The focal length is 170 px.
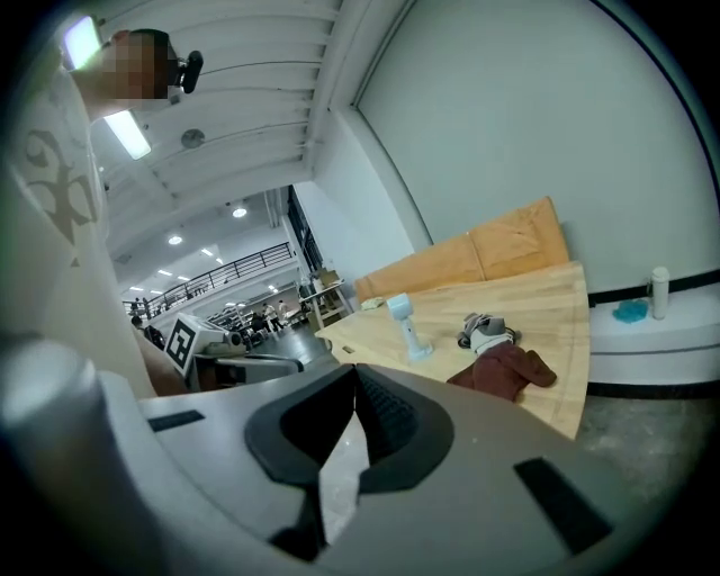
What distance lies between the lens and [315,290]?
7.298ft

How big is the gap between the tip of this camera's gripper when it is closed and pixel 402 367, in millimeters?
371

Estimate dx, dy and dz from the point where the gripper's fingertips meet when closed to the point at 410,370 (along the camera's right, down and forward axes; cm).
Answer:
(13.7, 16.7, 27.4)

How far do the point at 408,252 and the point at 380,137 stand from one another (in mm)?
1057

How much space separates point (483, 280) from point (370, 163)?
1177 mm

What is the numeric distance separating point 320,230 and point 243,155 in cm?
167.7

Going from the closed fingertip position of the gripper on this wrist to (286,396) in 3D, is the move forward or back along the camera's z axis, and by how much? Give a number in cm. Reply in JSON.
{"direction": "back", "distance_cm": 4.8}

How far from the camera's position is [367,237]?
170.9 cm

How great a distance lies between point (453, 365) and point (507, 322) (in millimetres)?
202

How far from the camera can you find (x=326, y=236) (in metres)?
2.766

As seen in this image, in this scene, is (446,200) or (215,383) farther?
(446,200)

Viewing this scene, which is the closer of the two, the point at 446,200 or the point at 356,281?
the point at 446,200

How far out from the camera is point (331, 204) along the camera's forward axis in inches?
84.16

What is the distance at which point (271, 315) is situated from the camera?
465.9cm

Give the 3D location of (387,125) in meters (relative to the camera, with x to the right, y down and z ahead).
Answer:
(0.249, -1.287, 1.098)

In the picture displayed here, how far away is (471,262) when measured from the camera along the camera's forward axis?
2.627 feet

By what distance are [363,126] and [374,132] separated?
116 mm

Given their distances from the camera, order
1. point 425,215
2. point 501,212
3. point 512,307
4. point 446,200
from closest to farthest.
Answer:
1. point 512,307
2. point 501,212
3. point 446,200
4. point 425,215

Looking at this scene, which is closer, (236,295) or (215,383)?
(215,383)

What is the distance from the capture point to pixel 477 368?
0.248 metres

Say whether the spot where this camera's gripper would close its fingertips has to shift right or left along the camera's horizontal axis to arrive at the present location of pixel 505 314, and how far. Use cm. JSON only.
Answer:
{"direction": "right", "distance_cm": 43.3}

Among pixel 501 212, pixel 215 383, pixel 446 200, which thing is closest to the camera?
pixel 215 383

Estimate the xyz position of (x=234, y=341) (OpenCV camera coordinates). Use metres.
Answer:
(-0.189, 0.093, 0.220)

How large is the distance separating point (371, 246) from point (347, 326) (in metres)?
0.909

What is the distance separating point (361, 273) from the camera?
2147mm

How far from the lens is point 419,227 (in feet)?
4.066

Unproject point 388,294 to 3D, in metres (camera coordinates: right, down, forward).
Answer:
(0.301, 0.124, 1.615)
